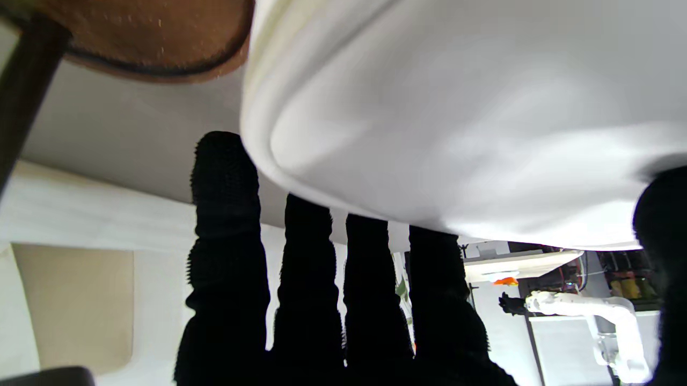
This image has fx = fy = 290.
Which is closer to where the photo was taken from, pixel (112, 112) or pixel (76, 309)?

Pixel (112, 112).

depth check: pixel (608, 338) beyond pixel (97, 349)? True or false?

True.

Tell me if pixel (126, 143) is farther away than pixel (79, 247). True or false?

False.

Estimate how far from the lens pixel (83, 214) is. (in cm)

28.8 cm.

